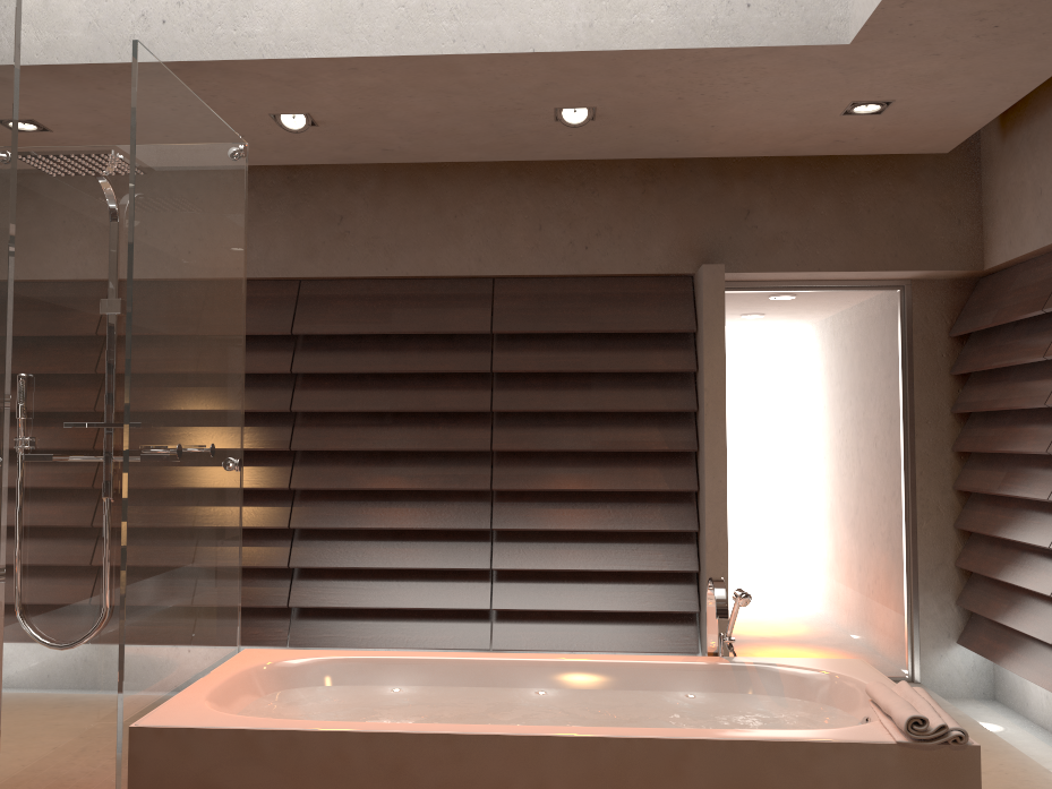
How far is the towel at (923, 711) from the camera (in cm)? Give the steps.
Edges: (866, 685), (967, 742)
Real size ≈ 28.5 cm
Size in pixels = √((967 − 866)² + (742 − 685)²) = 116 px
Focal length ≈ 1000 px
Depth = focal length × real size ÷ size in pixels = 1000 × 28.5 ÷ 116 = 245.7 cm
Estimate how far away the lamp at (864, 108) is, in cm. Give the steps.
Edges: (845, 107), (888, 107)
Real size ≈ 16.6 cm
Size in pixels = 888 − 845 = 43 px
Depth = focal length × real size ÷ size in pixels = 1000 × 16.6 ÷ 43 = 386.0 cm
